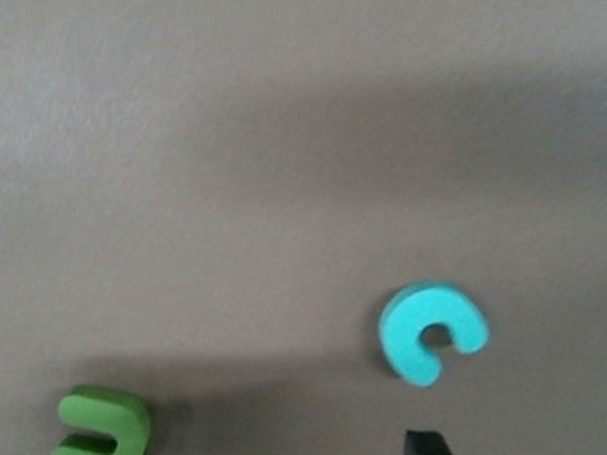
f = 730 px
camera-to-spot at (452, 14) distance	18.1 cm
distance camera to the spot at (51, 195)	18.5 cm
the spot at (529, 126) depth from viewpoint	18.5 cm
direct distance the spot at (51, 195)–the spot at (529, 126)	12.3 cm
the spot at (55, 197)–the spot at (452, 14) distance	11.1 cm
